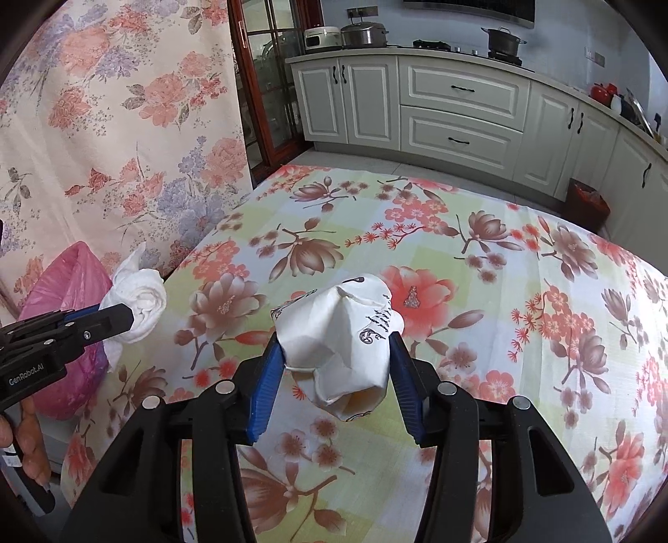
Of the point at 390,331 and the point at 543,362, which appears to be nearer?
the point at 390,331

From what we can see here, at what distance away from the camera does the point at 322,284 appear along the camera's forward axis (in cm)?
22.2

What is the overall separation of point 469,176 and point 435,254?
1.441 meters

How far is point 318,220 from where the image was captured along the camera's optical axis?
0.280m

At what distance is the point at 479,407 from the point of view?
6.9 cm

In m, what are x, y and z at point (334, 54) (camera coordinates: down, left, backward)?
(-1.336, 0.009, -1.126)

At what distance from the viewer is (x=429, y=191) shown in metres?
0.292

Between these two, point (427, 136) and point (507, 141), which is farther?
point (427, 136)

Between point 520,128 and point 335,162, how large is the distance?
4.044ft

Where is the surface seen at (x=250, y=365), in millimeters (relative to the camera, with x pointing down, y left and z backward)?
(34, 33, -91)

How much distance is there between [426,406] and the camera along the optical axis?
7.0cm

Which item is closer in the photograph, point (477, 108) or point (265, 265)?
point (265, 265)

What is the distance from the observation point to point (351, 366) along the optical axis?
98 millimetres

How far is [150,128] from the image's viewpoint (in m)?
0.329

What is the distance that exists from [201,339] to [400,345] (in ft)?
0.581

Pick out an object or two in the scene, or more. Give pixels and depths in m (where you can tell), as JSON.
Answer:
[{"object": "crushed white paper cup", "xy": [347, 338], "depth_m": 0.105}, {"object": "pink trash bag", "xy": [69, 293]}, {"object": "flowered curtain", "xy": [105, 125]}, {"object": "red bin", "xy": [589, 201]}]

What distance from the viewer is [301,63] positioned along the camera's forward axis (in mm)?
1262

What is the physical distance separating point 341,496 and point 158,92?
617 mm
